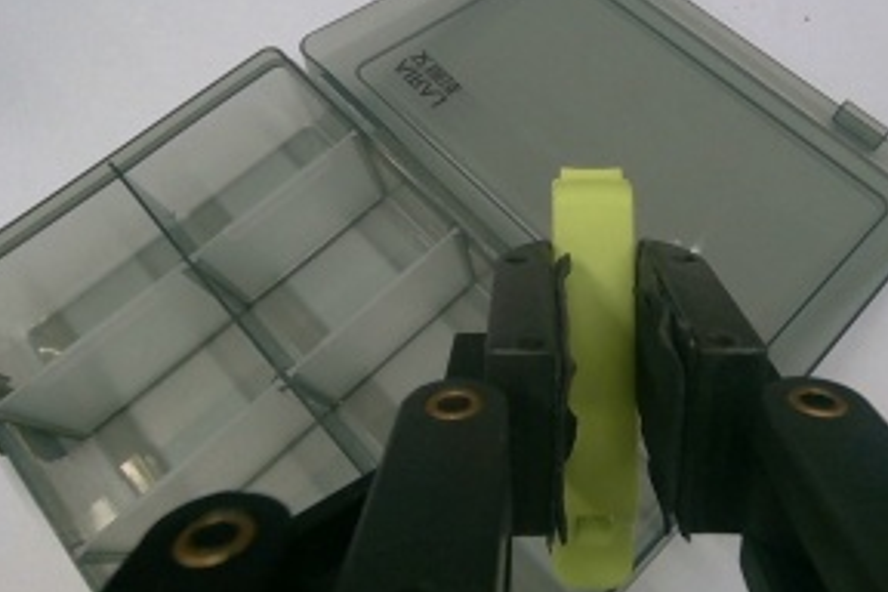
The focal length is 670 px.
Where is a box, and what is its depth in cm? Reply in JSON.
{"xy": [146, 300], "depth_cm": 19.0}
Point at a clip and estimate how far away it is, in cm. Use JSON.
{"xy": [593, 331], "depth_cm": 9.2}
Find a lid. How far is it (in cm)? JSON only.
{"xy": [624, 115], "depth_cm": 25.1}
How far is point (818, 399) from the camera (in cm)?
6.7
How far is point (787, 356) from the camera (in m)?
0.21
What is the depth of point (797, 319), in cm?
21.8
